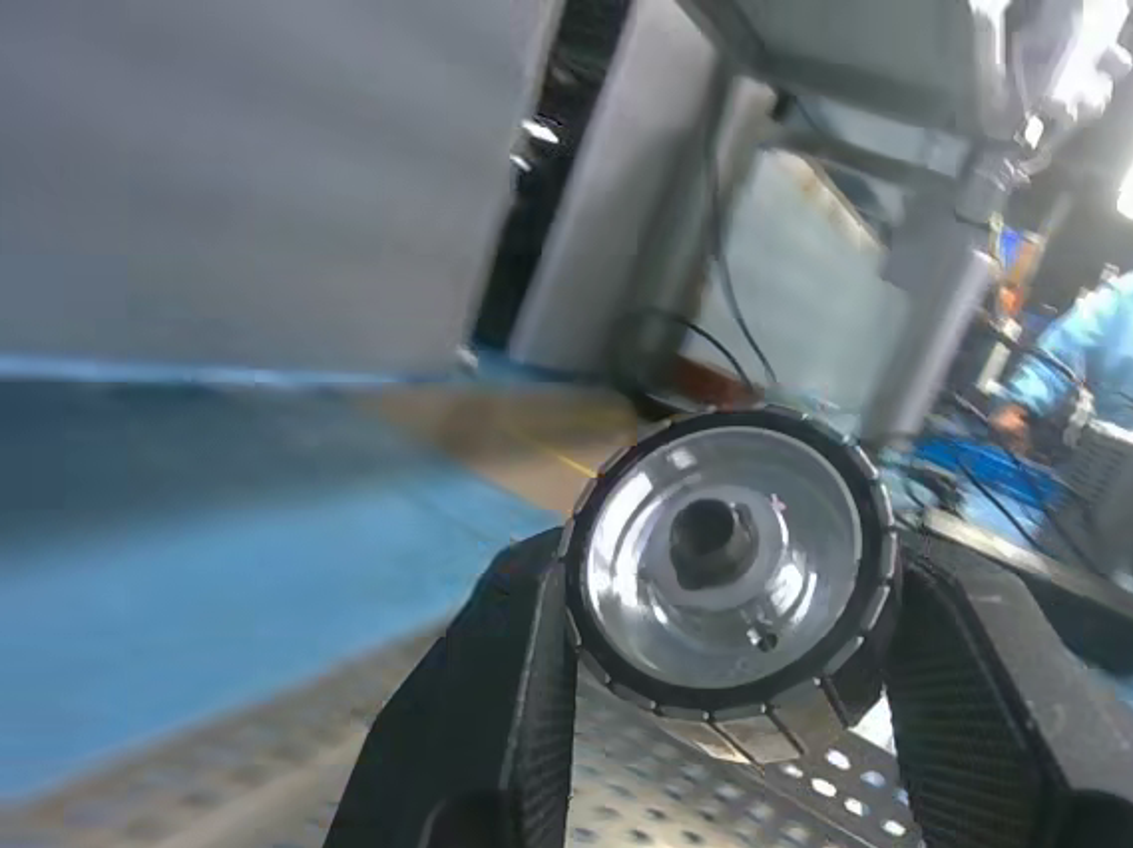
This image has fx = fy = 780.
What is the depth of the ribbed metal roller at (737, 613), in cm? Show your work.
True span ~ 4.3 cm
Edge pixels: (714, 412), (754, 760)
Span in pixels = sqrt((754 - 714)**2 + (760 - 412)**2) = 350 px
Distance = focal length * true span / span in pixels = 780 * 4.3 / 350 = 9.6 cm
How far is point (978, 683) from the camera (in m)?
0.068
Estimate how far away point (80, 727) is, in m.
0.215
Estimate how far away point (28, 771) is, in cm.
19.8
